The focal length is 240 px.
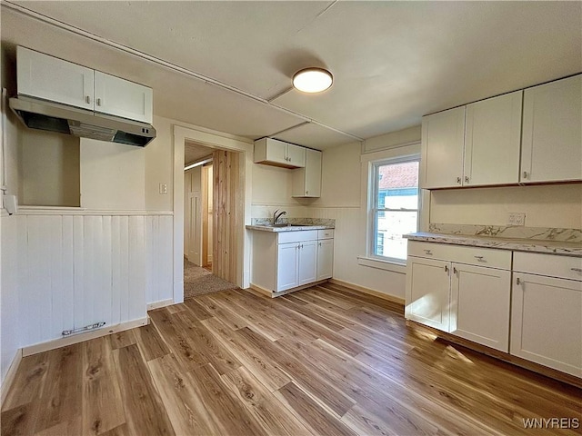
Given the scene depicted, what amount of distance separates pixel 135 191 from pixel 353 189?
2.88m

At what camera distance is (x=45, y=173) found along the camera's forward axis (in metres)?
2.14

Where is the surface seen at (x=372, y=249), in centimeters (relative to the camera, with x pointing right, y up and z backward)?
(122, -47, -357)

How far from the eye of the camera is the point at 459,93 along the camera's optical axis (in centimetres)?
218

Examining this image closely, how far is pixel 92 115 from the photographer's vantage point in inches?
71.3

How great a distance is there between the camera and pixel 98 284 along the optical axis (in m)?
2.18

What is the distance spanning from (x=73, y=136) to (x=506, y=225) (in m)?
4.24

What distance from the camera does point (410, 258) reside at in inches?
98.4

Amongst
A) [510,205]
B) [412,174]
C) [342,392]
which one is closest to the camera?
[342,392]

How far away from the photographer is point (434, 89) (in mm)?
2127

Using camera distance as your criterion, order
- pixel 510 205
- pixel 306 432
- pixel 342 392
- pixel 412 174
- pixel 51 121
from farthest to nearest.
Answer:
pixel 412 174 → pixel 510 205 → pixel 51 121 → pixel 342 392 → pixel 306 432

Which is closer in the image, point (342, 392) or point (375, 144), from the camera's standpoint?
point (342, 392)

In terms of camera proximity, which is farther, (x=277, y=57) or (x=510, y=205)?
(x=510, y=205)

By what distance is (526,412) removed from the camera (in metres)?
1.44

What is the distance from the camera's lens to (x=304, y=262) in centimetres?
359

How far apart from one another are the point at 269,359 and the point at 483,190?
8.79 ft

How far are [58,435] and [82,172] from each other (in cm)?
187

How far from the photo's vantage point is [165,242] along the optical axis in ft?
9.64

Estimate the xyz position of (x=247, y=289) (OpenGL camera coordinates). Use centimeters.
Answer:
(-66, -110, -366)

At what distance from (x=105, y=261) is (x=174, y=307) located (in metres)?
1.03

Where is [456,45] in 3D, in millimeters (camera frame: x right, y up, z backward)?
(1086, 1134, -1569)

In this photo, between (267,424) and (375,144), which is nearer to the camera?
(267,424)

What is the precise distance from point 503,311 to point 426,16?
2.19 meters
